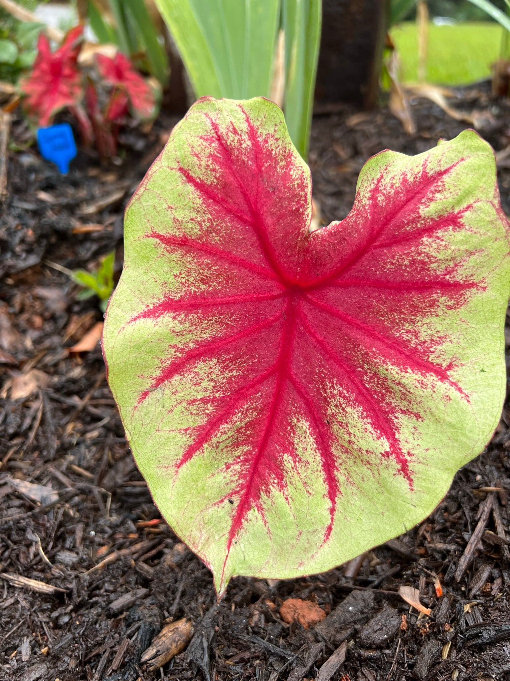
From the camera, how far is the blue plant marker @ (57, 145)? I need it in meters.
0.769 meters
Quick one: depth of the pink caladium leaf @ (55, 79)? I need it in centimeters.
76.7 centimeters
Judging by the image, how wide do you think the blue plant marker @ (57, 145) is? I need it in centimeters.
3.8 centimeters
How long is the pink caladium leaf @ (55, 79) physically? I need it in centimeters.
10.9 centimeters
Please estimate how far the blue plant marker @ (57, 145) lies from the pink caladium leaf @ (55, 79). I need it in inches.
2.8 inches
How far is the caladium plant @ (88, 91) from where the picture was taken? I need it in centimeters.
78.2 centimeters
